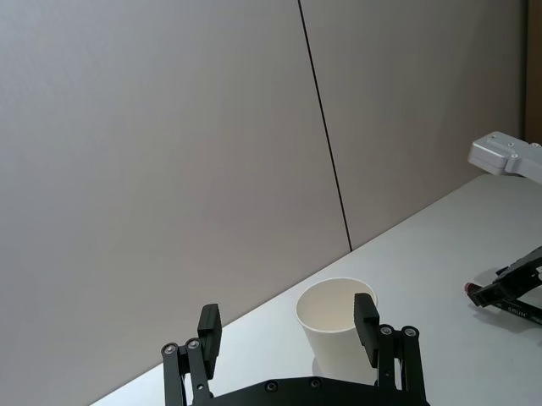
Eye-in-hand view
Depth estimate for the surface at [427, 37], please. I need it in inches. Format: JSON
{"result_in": 24.5}
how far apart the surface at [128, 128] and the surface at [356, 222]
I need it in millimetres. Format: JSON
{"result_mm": 423}
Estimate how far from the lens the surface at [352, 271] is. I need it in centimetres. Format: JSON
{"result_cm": 57.0}
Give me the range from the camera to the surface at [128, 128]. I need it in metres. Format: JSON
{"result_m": 0.415}
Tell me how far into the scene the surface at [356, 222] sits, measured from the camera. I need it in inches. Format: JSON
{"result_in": 24.8}
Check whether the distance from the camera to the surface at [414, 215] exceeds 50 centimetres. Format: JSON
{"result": true}
